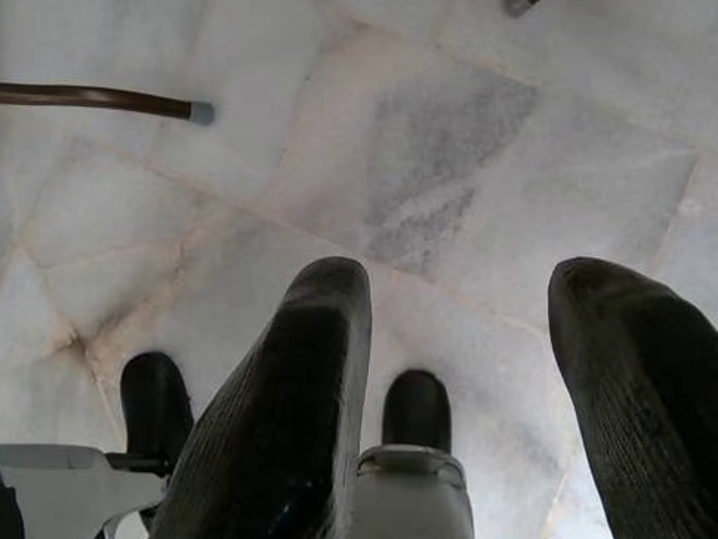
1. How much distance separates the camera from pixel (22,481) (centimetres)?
about 37.4 cm
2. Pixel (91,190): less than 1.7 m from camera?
yes
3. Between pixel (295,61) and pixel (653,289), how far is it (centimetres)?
about 66.0 cm
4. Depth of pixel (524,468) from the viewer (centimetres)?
about 62.3 cm
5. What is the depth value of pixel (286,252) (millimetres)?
about 669 mm
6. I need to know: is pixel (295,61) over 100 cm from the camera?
no
